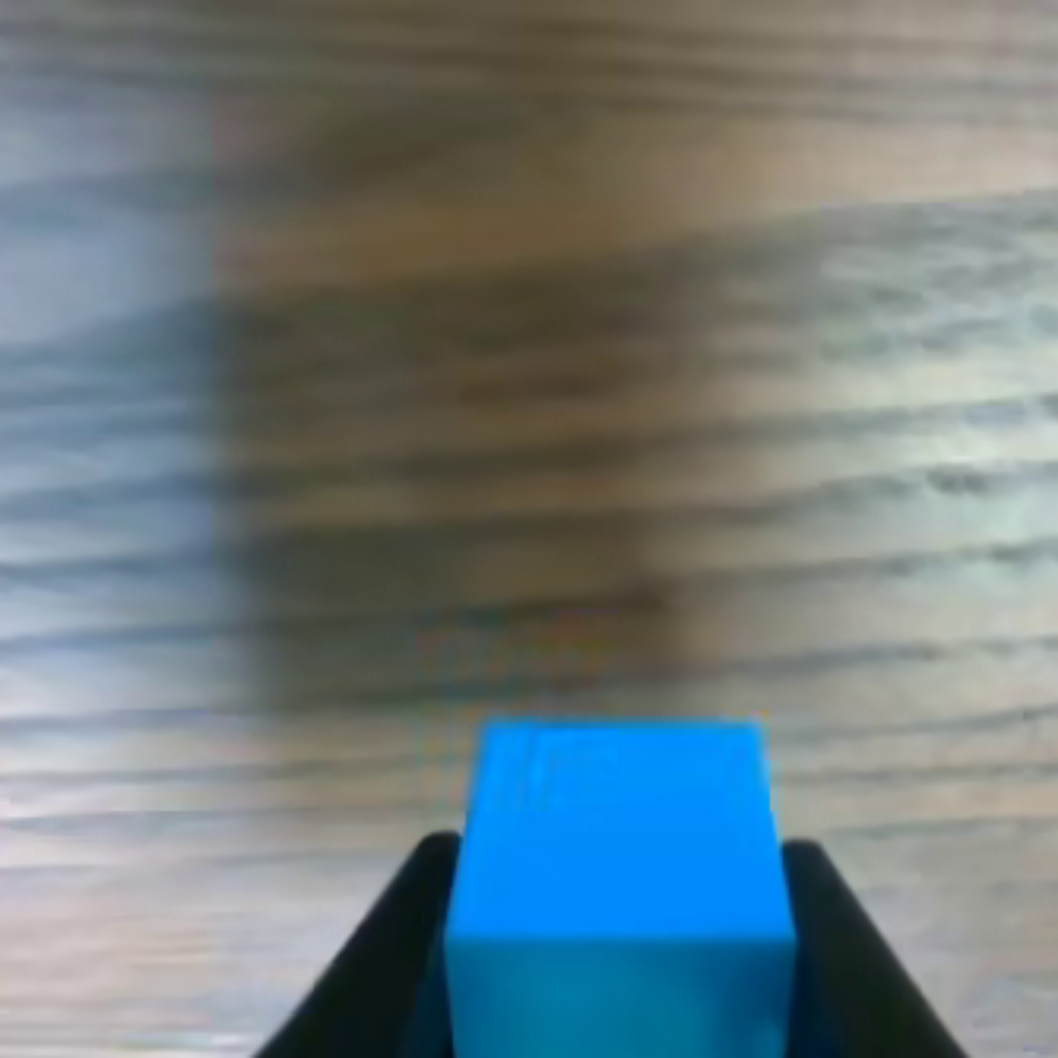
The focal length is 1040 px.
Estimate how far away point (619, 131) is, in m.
0.090
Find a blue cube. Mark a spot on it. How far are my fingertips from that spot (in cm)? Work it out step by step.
Where the fingertips would meet: pixel (616, 900), depth: about 9.9 cm
Blue cube: pixel (622, 920), depth: about 7.6 cm
Ahead = object depth - fingertip depth = 7.6 - 9.9 = -2.3 cm
Right of the fingertips: about 0.0 cm
Down from the fingertips: about -0.6 cm
Straight-line distance = sqrt(ahead^2 + right^2 + down^2) = sqrt((-2.3)^2 + 0.0^2 + (-0.6)^2) = 2.4 cm
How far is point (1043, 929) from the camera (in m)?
0.136
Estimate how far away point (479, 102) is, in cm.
8.8
